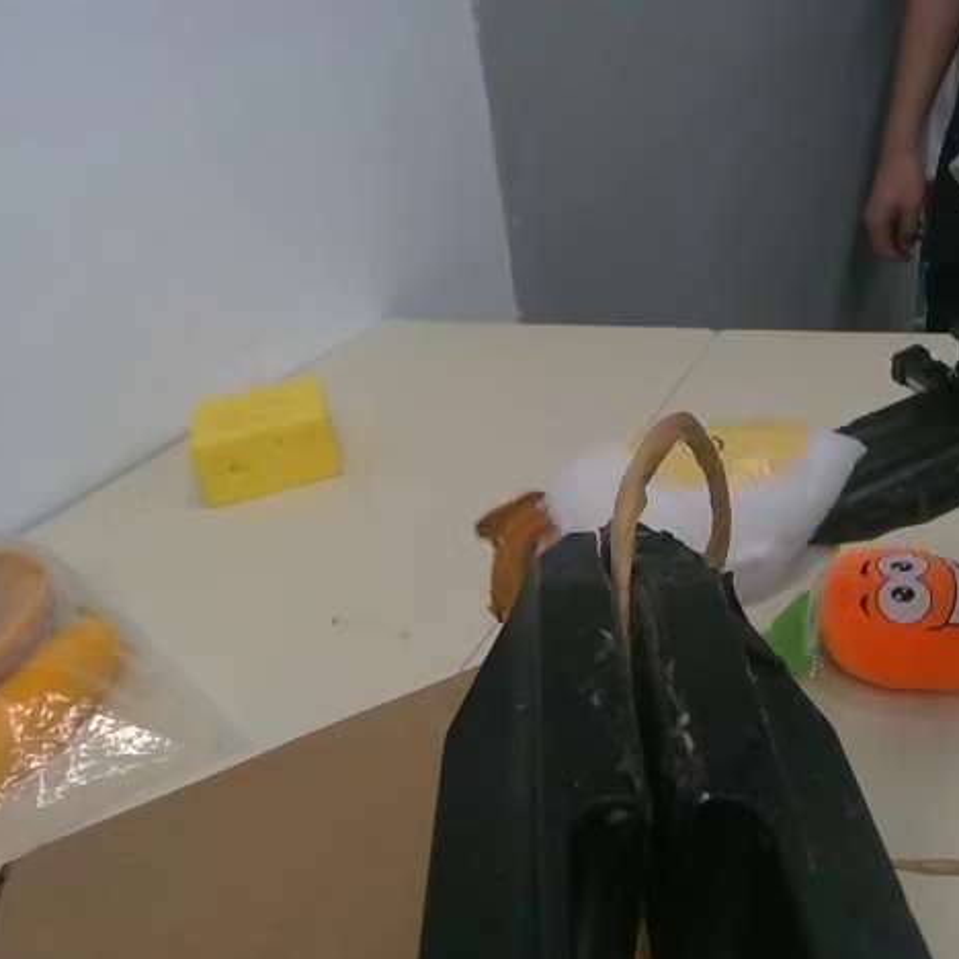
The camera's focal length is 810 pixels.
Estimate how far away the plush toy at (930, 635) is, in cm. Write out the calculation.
Physical size ≈ 5.6 cm
Edges: (911, 690), (956, 565)
Apparent size = √((956 − 911)² + (690 − 565)²) = 133 px
Depth = focal length × physical size ÷ apparent size = 810 × 5.6 ÷ 133 = 34.1 cm
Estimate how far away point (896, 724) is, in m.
0.33
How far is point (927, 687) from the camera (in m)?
0.34
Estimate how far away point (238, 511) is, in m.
0.56
